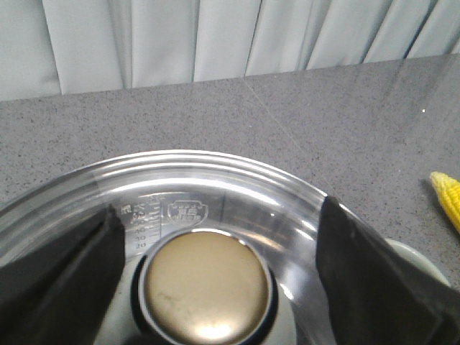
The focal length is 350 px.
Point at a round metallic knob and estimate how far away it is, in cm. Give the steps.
Pixel: (208, 287)
Edges: (143, 287), (271, 287)
Apparent size = 271 - 143 = 128 px
Real size ≈ 4.0 cm
Depth = focal length × real size / apparent size = 350 × 4.0 / 128 = 10.9 cm
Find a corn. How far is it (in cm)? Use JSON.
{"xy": [446, 186], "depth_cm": 41.0}
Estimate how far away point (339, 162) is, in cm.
46.3
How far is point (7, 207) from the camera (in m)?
0.181
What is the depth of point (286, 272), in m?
0.230
